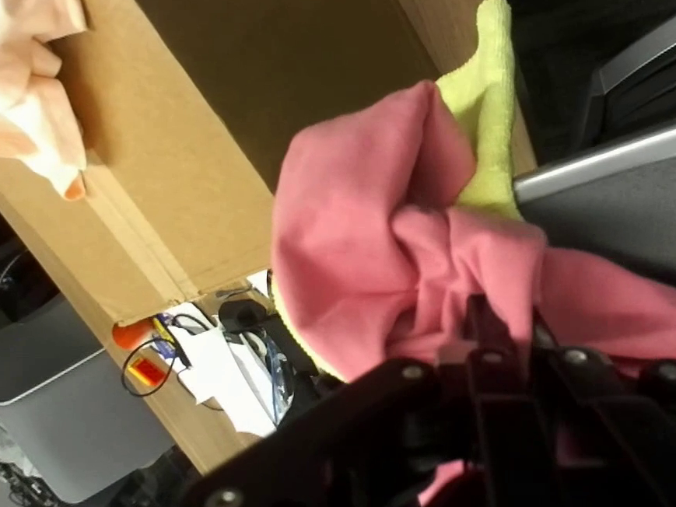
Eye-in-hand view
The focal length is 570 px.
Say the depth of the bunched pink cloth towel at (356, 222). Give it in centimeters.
18.0 cm
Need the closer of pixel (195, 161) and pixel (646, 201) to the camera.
pixel (646, 201)
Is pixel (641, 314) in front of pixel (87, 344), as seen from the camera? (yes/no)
yes
